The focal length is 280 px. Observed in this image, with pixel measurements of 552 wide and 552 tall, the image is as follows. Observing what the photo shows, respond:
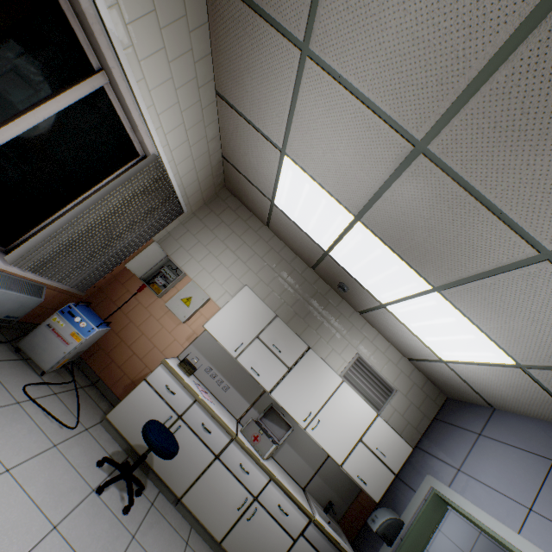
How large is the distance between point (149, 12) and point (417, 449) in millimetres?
5476

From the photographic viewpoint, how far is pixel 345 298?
14.1 feet

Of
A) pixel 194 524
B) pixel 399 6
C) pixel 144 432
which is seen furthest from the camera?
pixel 194 524

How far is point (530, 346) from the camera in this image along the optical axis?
89.0 inches

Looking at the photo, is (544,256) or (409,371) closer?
(544,256)

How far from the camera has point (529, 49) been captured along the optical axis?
113cm

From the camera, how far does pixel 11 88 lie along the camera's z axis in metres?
1.80

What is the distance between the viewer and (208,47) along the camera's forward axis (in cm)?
247

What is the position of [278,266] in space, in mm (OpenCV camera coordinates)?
(34, -157, 4379)

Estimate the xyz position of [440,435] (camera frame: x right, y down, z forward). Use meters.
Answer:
(2.21, 2.15, 3.72)

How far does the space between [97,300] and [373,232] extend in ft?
12.4

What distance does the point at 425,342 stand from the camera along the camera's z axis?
136 inches

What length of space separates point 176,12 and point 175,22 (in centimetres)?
6

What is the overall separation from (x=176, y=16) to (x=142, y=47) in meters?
0.35

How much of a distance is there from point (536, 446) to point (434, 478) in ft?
3.81

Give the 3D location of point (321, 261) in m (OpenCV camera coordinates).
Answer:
(0.66, -0.21, 4.00)

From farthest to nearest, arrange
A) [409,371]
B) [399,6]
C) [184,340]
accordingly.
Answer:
[409,371]
[184,340]
[399,6]

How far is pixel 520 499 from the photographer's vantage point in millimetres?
2477

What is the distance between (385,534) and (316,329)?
2.43 metres

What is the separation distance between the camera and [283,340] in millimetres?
3672

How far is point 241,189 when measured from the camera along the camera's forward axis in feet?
13.8

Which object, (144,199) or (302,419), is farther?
(302,419)
